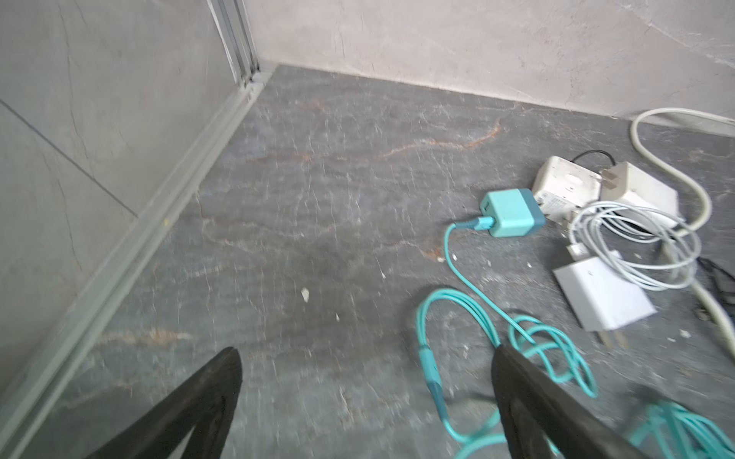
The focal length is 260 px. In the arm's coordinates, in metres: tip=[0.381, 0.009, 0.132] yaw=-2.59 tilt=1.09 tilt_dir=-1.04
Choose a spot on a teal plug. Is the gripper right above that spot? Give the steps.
Teal plug: pixel (511, 212)
Going straight down, the gripper lands at: (359, 390)
Offset right in the picture ≈ 0.146 m
Offset up in the picture ≈ 0.138 m
Picture right, in the arm's axes = (cos(yaw), sin(yaw)) = (cos(-2.59), sin(-2.59)) = (-0.852, -0.524)
Picture up, in the arm's axes = (-sin(yaw), cos(yaw)) = (0.524, -0.852)
Move = offset right × picture right + offset up × picture up = 0.146 × (-0.852, -0.524) + 0.138 × (0.524, -0.852) = (-0.052, -0.194) m
New position = tip + move = (0.381, 0.009) + (-0.052, -0.194) = (0.329, -0.185) m
Length of the move = √((-0.052)² + (-0.194)²) = 0.201 m
Lined up (within 0.02 m)? 0.201 ≥ 0.02, so no
